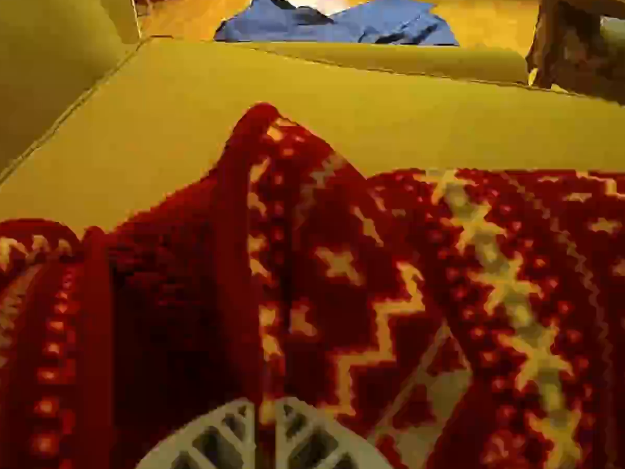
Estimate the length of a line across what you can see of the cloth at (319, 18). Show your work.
Actual span ≈ 112.8 cm
Opposite edges: (231, 16), (445, 21)
Apparent span = sqrt((445 - 231)^2 + (21 - 16)^2) = 214 px
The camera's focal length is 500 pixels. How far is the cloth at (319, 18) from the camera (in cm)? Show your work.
Distance = focal length * actual span / apparent span = 500 * 112.8 / 214 = 263.6 cm
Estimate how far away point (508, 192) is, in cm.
17.9
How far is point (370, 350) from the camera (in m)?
0.14
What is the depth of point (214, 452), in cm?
9.9
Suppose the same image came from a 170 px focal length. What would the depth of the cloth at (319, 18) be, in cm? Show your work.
Distance = focal length * actual span / apparent span = 170 * 112.8 / 214 = 89.6 cm
